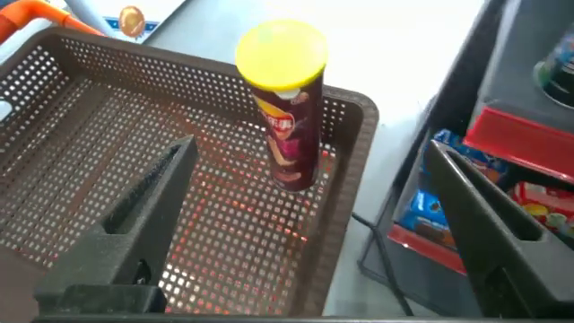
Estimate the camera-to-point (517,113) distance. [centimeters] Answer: 25.2 centimeters
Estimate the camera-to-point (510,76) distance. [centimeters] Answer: 28.0 centimeters
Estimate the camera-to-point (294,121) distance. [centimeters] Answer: 23.3 centimeters
